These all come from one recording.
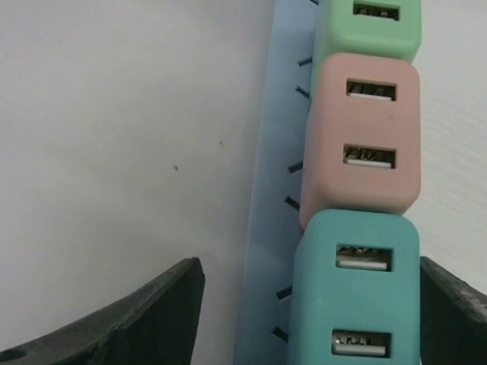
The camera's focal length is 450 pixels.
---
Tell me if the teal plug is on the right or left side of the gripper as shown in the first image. Right.
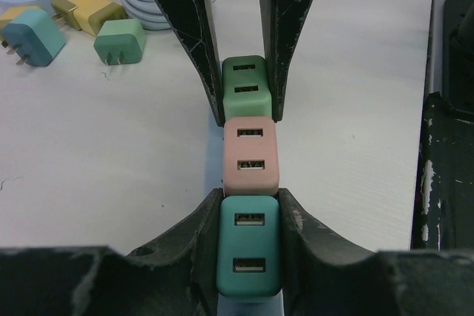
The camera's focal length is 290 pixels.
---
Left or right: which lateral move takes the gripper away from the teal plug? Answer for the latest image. Right.
